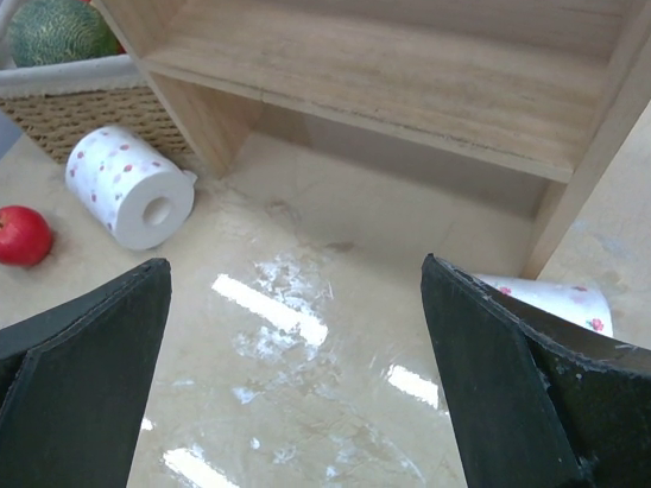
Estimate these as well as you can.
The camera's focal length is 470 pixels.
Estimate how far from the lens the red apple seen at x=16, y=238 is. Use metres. about 0.567 metres
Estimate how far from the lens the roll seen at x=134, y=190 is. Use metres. about 0.506 metres
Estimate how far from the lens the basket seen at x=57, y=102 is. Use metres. about 0.575 metres
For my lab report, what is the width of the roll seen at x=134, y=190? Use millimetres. about 107 millimetres
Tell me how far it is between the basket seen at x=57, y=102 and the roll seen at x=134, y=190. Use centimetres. about 17.9 centimetres
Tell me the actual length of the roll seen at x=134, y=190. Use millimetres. about 153 millimetres
